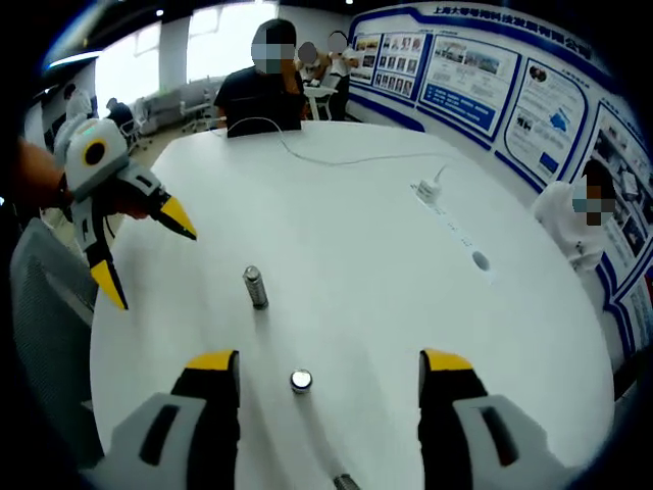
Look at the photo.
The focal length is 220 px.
Tell me the distance between the camera and point (309,184). (Unit: meters) Round it.
Answer:
About 0.37 m.
Checking: how far is point (397,88) from point (244,224)? (Unit: meters) Round it.
Answer:
About 3.26 m.
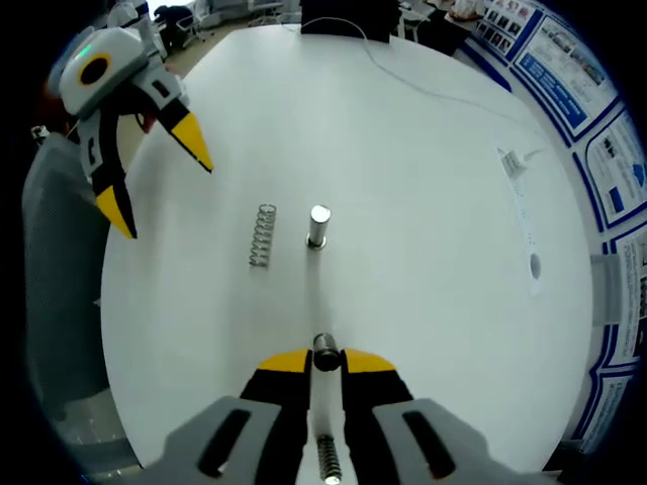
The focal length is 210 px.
Tell me the distance between the camera and point (331,203). (Unit: meters) Round it.
Answer:
About 0.19 m.
Checking: how far is point (234,245) from point (356,190)? (Unit: meters) Round it.
Answer:
About 0.13 m.
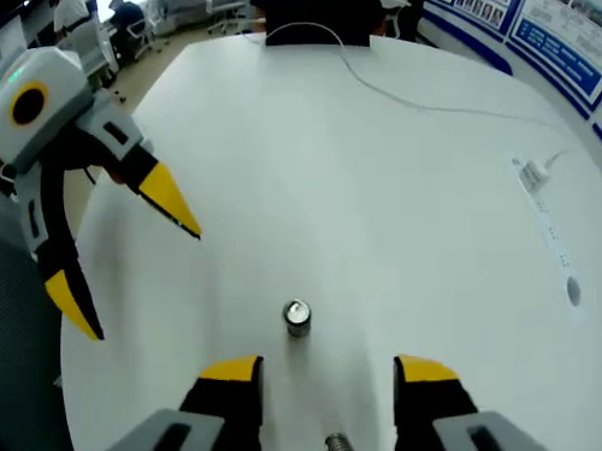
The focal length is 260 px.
Tell me the distance between the camera and point (190,122). (Unit: meters) Round it.
Answer:
About 0.30 m.
Checking: how far is point (473,254) from point (305,399)? (Unit: meters) Round it.
Answer:
About 0.20 m.
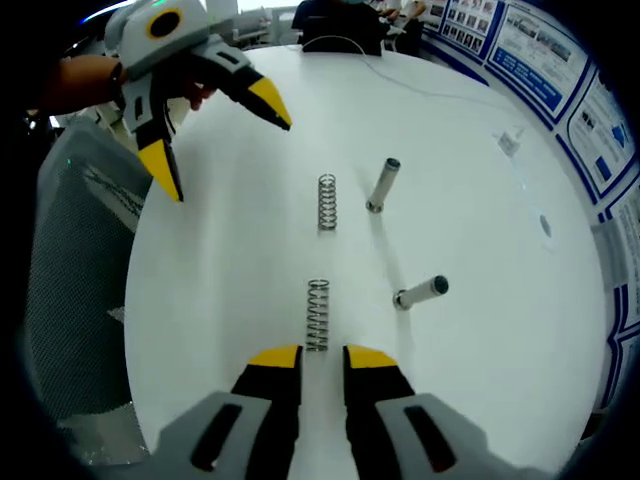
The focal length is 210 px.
Tell me the distance between the camera and point (304,182). (Unit: meters) Round it.
Answer:
About 0.20 m.
Checking: how far is point (304,182) from point (238,206)? (Unit: meters) Round it.
Answer:
About 0.07 m.
